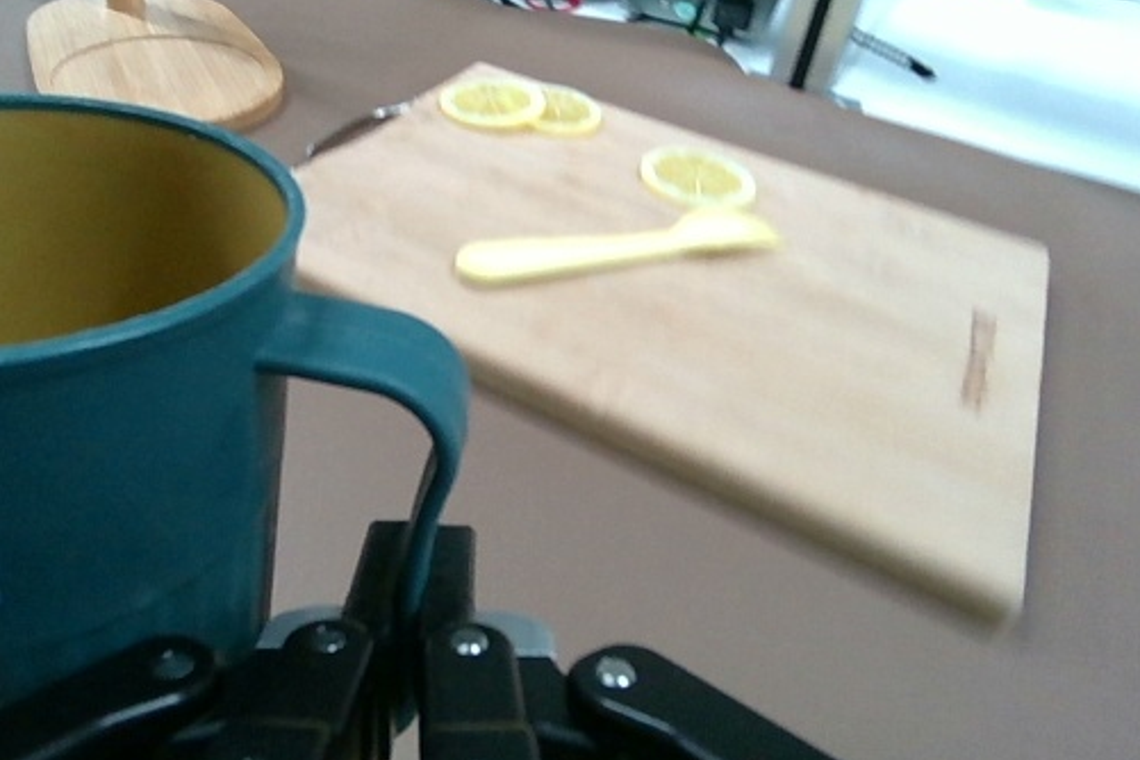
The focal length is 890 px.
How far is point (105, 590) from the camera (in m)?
0.10
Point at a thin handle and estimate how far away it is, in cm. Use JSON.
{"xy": [328, 340], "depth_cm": 10.9}
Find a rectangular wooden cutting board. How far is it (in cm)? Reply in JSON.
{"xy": [840, 381], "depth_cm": 33.7}
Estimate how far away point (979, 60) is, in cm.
73.1
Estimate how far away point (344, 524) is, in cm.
28.1
